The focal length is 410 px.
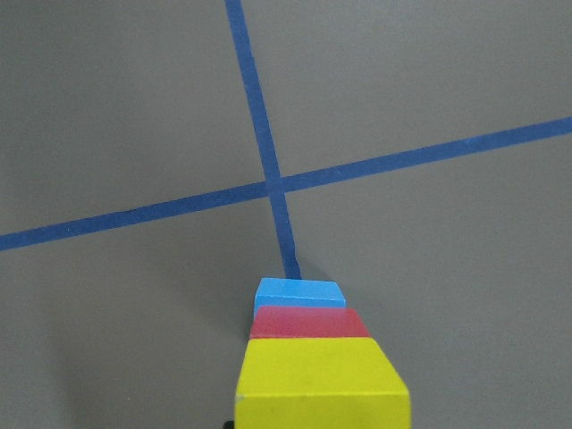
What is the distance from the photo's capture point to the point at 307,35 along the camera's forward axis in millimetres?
261

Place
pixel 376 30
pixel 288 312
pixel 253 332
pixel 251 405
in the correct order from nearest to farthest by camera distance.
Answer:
pixel 251 405
pixel 253 332
pixel 288 312
pixel 376 30

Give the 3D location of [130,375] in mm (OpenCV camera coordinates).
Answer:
(-102, 105, 273)

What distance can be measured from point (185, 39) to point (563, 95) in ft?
0.790

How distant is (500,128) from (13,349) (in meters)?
0.347

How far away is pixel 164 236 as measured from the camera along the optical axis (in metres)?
0.269

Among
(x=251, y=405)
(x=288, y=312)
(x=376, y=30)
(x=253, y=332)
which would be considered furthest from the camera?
(x=376, y=30)

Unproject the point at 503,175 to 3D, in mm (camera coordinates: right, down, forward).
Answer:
(138, -26, 262)

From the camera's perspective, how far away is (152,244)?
269 mm

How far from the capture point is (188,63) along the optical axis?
264 millimetres

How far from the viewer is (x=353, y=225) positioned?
266 millimetres

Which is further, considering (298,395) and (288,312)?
(288,312)

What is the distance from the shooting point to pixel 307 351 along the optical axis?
0.494 ft

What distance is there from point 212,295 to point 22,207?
0.448 ft

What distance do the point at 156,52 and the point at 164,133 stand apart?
2.03 inches

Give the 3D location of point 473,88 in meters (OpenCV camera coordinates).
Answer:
(0.118, -0.081, 0.260)

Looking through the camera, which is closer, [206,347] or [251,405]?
[251,405]

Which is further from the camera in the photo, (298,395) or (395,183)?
(395,183)

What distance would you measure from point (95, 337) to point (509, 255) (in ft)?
0.899

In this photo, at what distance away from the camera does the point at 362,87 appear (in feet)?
0.859

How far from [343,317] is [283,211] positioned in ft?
0.307

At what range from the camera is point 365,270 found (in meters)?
0.267

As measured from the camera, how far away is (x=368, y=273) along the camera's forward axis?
0.267m
